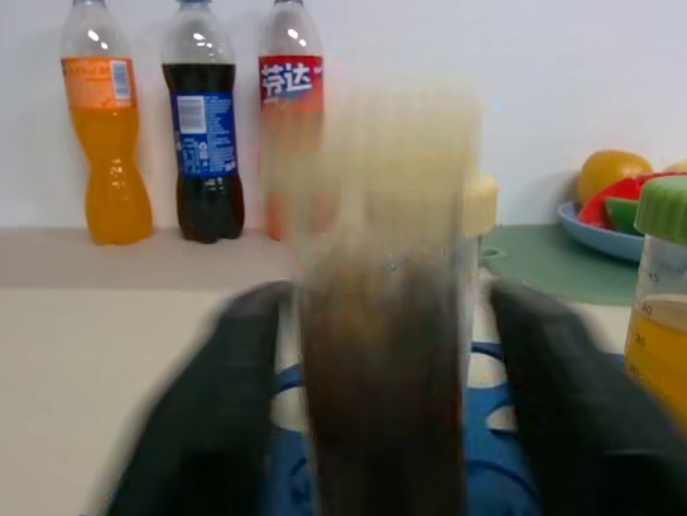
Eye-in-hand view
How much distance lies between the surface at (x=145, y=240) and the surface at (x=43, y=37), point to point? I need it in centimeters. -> ~22.2 centimeters
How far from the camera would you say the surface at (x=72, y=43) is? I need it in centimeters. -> Close to 43.8 centimeters.
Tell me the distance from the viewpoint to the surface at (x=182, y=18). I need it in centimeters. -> It's roughly 45.4 centimeters from the lens.
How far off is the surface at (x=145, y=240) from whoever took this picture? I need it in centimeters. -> It's 50.3 centimeters away.
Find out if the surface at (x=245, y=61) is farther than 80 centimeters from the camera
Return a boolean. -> False
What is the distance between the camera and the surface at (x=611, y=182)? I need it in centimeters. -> Its depth is about 48.0 centimeters.
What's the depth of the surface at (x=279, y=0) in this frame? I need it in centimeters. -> 45.1 centimeters.
